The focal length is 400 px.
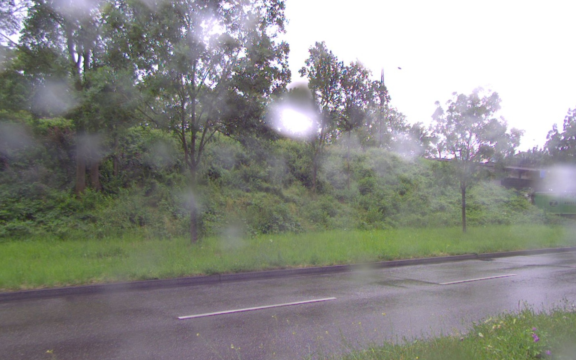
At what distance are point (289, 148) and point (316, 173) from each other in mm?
3402

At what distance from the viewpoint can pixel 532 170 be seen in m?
51.3

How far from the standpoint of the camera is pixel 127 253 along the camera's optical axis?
11.3 meters

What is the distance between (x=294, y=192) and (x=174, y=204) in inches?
277

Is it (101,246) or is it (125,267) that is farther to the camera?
(101,246)

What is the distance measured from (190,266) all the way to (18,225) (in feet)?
24.7

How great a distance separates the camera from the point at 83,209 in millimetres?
16119

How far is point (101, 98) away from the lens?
32.8 ft

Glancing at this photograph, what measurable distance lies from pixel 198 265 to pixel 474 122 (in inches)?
635

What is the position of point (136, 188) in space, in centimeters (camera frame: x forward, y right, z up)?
(1834, -695, -39)

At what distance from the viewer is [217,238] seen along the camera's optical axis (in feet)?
46.6

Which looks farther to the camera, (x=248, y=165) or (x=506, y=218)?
(x=506, y=218)

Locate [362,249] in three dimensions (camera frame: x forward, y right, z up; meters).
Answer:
(12.79, 2.38, -2.14)

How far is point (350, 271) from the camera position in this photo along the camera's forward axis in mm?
11788

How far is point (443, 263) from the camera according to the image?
14.5m

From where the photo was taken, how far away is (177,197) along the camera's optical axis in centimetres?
1821

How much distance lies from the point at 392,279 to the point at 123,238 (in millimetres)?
9117

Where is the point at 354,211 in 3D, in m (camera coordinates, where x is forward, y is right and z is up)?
(21.96, 3.60, -1.66)

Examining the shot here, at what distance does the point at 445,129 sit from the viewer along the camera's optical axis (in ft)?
69.1

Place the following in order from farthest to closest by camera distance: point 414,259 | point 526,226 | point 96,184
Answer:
point 526,226, point 96,184, point 414,259

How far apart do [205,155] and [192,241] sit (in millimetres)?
10020

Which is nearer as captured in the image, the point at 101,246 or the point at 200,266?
the point at 200,266

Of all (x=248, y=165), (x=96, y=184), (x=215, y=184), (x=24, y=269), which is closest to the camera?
(x=24, y=269)
